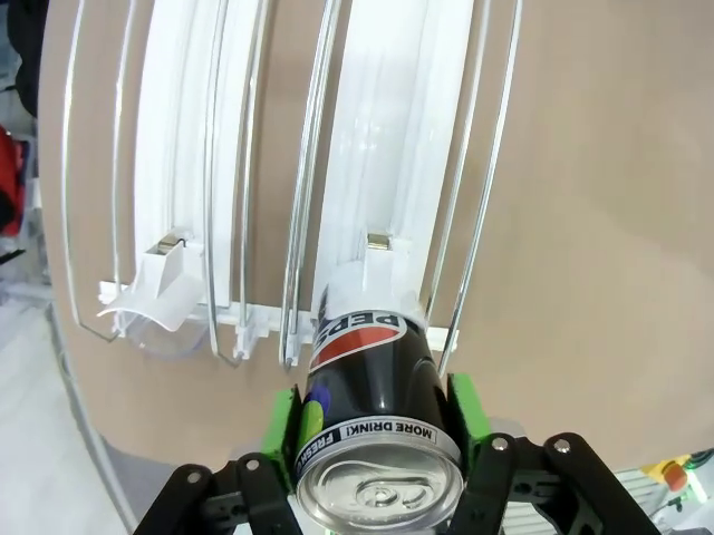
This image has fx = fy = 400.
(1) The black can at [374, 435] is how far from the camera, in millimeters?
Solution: roughly 104 mm
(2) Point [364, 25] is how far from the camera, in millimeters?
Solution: roughly 190 mm
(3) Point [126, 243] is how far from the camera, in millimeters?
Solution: roughly 237 mm
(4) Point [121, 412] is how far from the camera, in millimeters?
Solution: roughly 294 mm
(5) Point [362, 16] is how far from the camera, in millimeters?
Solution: roughly 188 mm
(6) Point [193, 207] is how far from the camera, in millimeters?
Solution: roughly 225 mm
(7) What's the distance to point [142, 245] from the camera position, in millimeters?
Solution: roughly 232 mm
